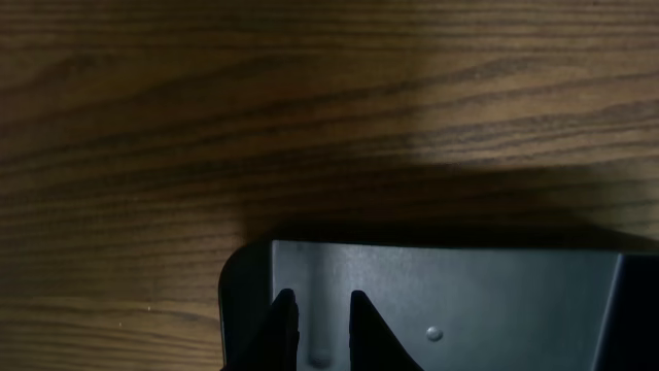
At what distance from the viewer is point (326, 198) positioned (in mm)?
156

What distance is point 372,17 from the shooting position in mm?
140

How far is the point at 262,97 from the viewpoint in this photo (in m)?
0.148

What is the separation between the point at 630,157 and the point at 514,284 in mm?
77

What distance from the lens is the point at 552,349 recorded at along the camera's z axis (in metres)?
0.163

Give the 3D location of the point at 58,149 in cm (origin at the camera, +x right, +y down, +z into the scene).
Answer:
(-12.6, -1.7, 15.8)

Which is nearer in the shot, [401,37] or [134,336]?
[401,37]

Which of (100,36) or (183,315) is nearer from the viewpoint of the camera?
(100,36)

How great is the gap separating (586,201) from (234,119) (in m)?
0.165

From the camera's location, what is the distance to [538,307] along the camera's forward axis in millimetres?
159

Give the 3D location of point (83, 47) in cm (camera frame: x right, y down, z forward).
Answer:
(-10.6, -6.2, 14.7)

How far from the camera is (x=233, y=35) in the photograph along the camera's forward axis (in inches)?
5.65

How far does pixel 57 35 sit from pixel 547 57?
0.704ft

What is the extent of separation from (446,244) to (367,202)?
0.140 feet

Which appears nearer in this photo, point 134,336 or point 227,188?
point 227,188

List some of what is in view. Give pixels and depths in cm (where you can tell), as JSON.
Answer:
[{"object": "clear tube", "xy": [316, 345]}, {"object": "tray", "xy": [464, 299], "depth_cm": 16.0}]

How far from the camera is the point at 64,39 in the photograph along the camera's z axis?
147 millimetres

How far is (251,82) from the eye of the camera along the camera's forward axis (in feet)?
0.481
